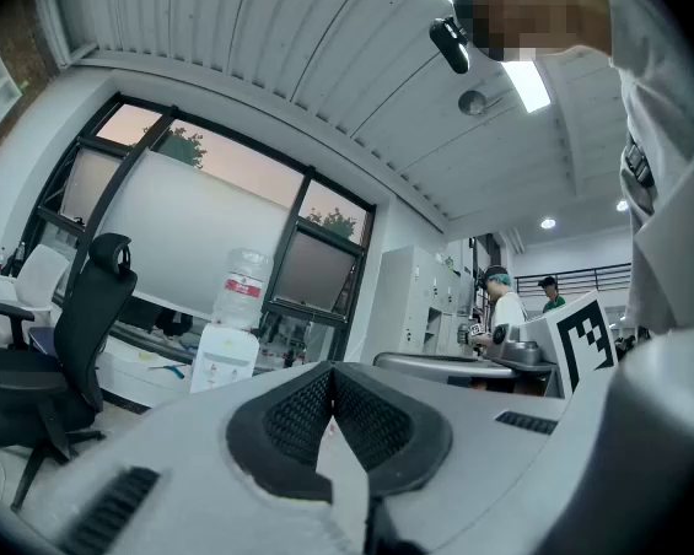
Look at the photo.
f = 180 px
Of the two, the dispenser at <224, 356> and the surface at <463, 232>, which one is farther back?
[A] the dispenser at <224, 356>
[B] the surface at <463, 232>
[B]

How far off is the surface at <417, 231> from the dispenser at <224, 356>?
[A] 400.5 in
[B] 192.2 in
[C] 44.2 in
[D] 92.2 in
[D]

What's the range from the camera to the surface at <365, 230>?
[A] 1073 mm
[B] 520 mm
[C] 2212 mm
[C]

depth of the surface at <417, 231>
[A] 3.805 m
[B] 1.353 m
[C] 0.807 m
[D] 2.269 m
[D]

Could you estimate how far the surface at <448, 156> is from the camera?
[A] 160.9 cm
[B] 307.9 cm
[A]

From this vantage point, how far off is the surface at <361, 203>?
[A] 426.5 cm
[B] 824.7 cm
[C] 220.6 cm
[C]

